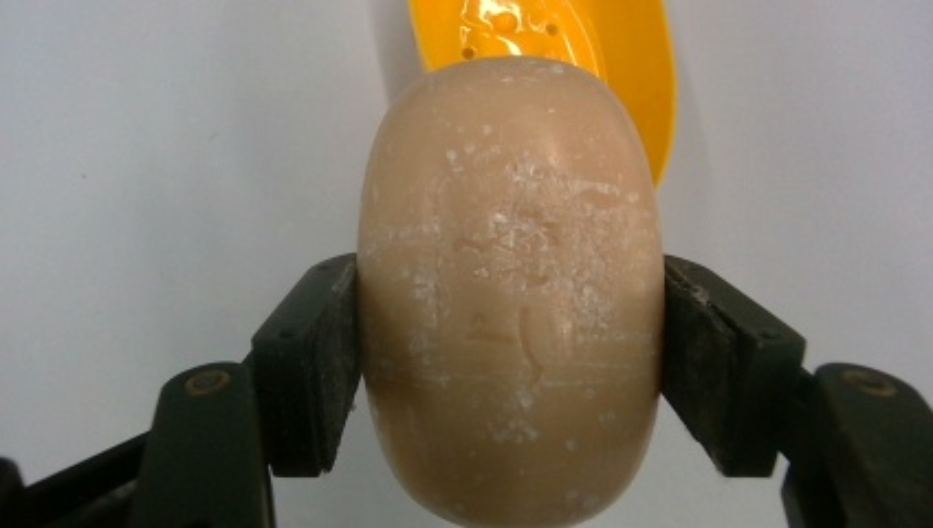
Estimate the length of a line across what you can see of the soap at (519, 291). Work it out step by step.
Real size ≈ 5.1 cm
Edge pixels: (359, 291), (661, 291)
Size in the image = 661 - 359 = 302 px
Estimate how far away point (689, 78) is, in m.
0.192
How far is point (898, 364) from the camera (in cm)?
19.0
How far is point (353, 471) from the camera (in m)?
0.184
